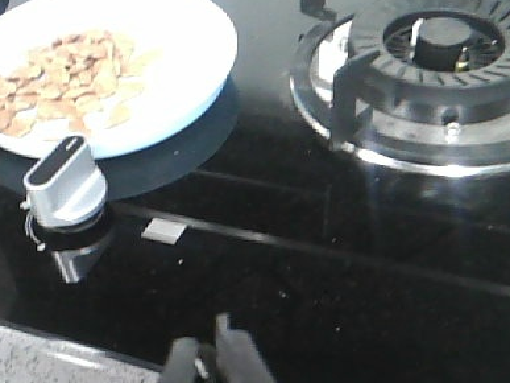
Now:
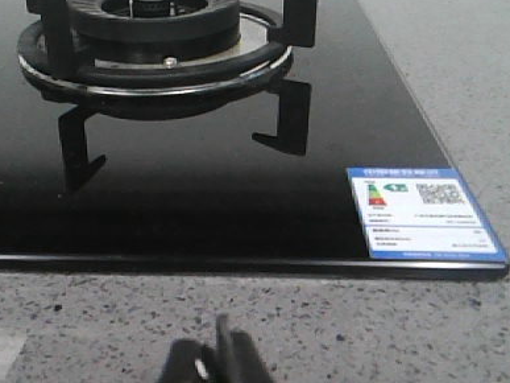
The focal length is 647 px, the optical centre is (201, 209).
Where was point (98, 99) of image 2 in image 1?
[370, 168]
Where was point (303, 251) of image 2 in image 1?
out of view
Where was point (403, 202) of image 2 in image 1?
out of view
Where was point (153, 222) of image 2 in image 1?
[426, 381]
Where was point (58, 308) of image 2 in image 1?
out of view
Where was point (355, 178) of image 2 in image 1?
out of view
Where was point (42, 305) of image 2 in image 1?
out of view
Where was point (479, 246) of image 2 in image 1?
out of view
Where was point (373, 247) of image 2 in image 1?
out of view
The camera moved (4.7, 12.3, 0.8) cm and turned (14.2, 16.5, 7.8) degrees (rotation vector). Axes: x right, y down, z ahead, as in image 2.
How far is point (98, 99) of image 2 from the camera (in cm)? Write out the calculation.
Same point in image 1: (370, 168)
Lens distortion: small
With the camera's turn undone = (370, 168) rotated by (-14.2, -16.5, -7.8) degrees = (184, 319)
Parallax in y = 319 − 99 = 220 px
Pixels from centre = 319 − 209 = 110 px
Depth = (focal length × move down − pixels from centre × move ahead) / parallax = (647 × 12.3 − 110 × 0.8) / 220 = (7958.1 − 88) / 220 = 7870.1 / 220 = 35.8 cm
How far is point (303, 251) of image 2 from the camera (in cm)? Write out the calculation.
Same point in image 1: out of view, so can't triangulate
Depth ≈ 23.4 cm
